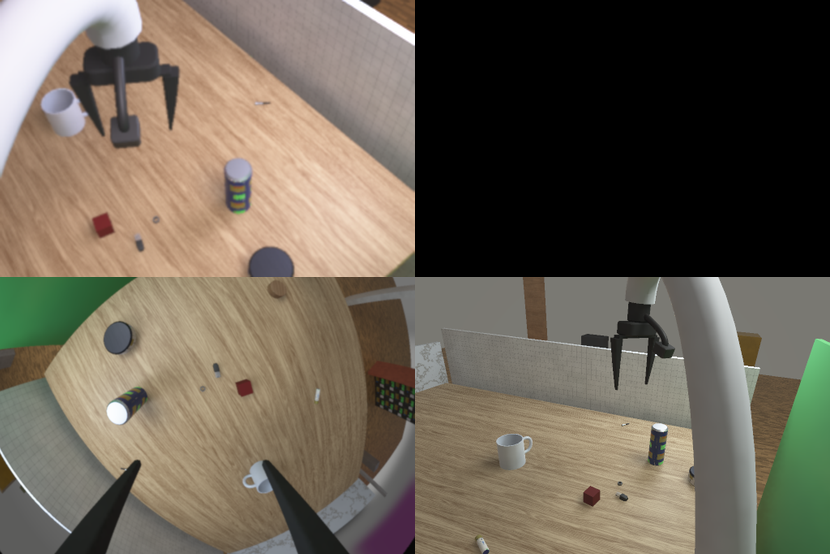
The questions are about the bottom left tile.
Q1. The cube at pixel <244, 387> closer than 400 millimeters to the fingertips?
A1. yes

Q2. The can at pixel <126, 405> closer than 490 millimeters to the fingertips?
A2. yes

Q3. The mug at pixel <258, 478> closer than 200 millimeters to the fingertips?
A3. no

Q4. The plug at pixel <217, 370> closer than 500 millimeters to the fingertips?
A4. yes

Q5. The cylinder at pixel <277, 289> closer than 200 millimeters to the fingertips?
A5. no

